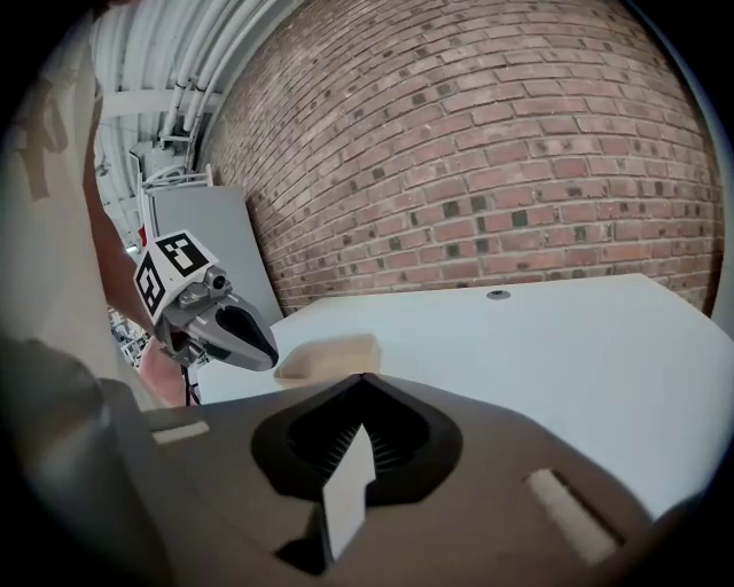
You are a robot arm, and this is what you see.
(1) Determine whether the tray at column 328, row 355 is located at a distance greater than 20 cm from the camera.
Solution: Yes.
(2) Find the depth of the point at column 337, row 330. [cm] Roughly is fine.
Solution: Approx. 44 cm.
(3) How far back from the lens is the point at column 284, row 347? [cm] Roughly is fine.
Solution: Approx. 42 cm.
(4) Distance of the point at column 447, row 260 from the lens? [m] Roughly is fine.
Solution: Approx. 0.48 m.
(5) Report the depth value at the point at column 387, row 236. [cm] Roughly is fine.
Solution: Approx. 55 cm.
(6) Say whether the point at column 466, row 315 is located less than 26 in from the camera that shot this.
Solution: Yes.
